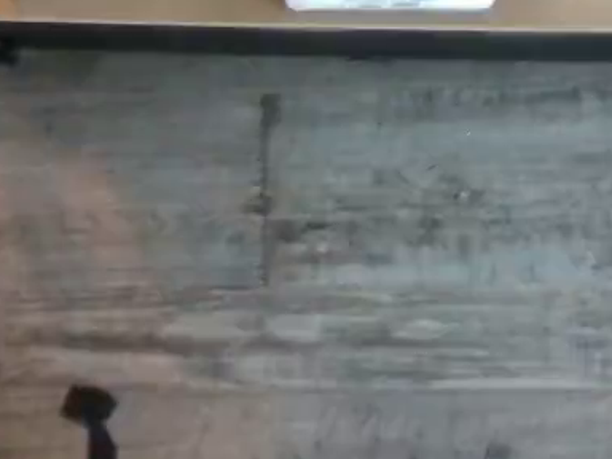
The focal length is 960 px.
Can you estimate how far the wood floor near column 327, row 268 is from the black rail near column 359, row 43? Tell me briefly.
About 15.1 cm, straight-line.
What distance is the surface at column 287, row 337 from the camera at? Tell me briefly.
It's 64.5 cm away.
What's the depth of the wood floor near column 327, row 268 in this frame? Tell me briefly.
Around 64.7 cm.
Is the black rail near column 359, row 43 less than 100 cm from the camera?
Yes
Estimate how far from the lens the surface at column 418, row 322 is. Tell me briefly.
Its depth is about 64.3 cm.
